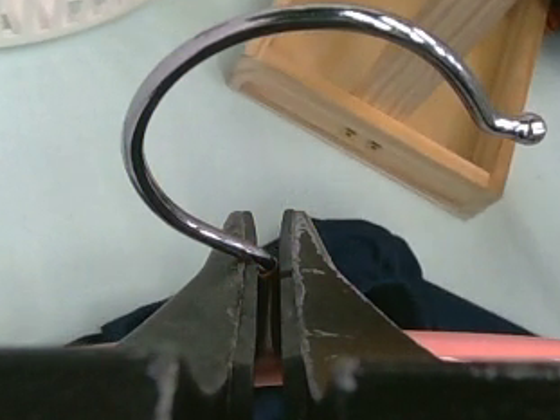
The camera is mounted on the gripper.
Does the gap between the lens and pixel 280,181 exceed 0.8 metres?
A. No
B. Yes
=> A
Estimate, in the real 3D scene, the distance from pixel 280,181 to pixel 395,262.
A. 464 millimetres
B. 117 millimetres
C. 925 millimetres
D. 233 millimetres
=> B
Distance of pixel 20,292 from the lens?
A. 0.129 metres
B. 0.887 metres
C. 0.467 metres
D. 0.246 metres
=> C
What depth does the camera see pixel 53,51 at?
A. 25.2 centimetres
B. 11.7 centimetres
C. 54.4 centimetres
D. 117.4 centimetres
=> C
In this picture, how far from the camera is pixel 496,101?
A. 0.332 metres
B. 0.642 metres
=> B
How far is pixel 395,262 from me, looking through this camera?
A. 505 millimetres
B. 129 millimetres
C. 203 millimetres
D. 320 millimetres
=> A
